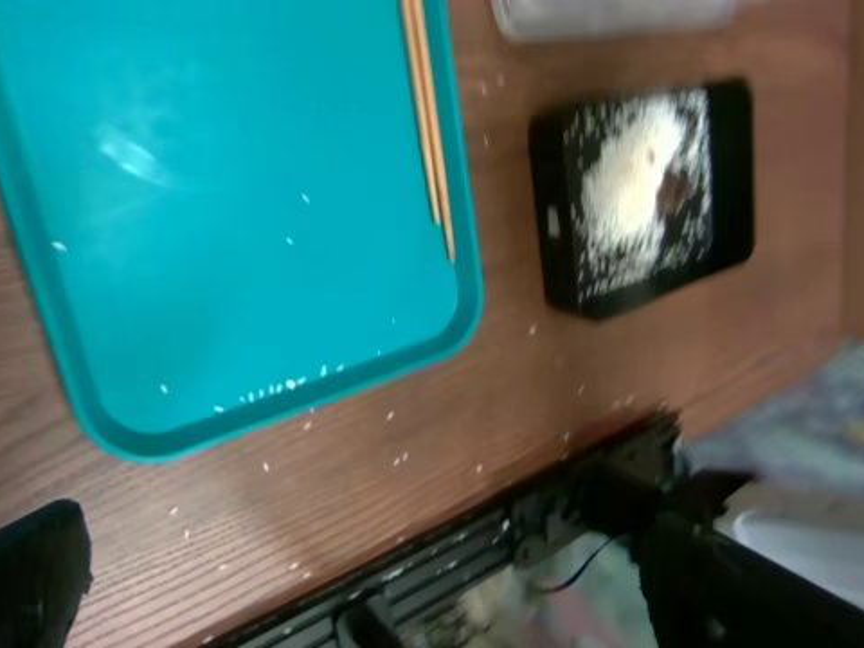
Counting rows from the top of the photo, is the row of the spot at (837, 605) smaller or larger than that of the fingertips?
Larger.
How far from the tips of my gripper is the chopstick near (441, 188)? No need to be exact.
About 381 millimeters.
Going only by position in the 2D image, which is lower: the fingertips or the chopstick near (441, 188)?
The fingertips.
